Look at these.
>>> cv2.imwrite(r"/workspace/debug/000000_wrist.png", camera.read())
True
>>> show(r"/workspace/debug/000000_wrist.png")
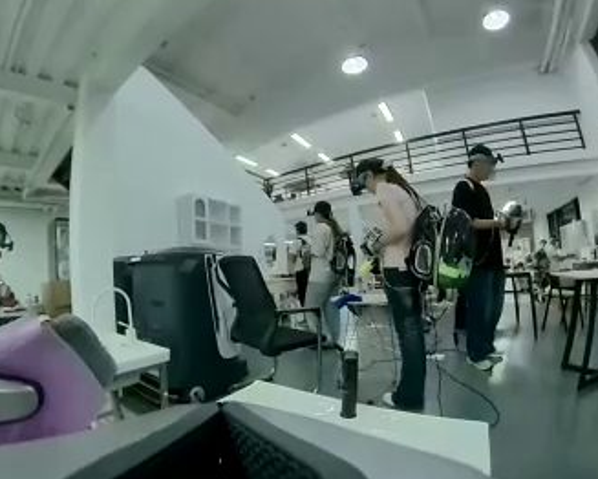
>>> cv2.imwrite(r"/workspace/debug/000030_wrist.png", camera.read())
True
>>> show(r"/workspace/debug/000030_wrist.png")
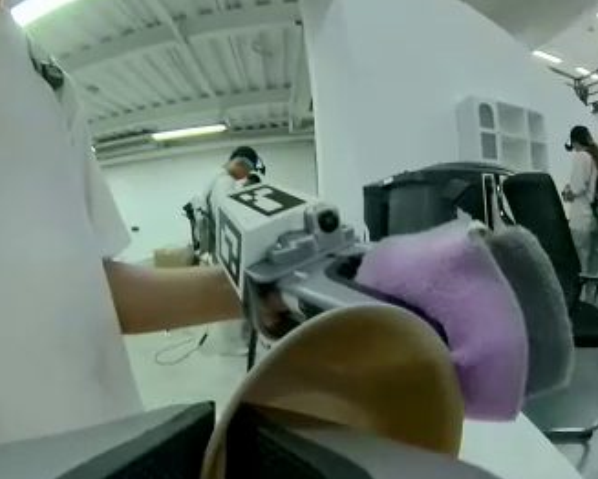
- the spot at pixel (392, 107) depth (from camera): 240 cm
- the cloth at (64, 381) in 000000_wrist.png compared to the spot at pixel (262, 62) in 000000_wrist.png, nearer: the cloth at (64, 381) in 000000_wrist.png
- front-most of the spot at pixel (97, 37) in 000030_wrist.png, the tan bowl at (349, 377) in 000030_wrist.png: the tan bowl at (349, 377) in 000030_wrist.png
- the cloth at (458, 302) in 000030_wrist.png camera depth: 12 cm
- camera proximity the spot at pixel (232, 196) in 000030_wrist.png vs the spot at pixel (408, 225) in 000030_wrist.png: the spot at pixel (232, 196) in 000030_wrist.png
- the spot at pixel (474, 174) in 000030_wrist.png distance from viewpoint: 126 cm
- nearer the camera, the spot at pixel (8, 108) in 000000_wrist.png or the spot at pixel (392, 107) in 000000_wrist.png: the spot at pixel (8, 108) in 000000_wrist.png
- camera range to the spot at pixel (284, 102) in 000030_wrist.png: 380 cm
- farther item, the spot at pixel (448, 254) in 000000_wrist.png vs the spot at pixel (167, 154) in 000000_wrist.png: the spot at pixel (167, 154) in 000000_wrist.png
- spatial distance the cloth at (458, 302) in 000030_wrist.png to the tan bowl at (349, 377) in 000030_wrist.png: 6 cm
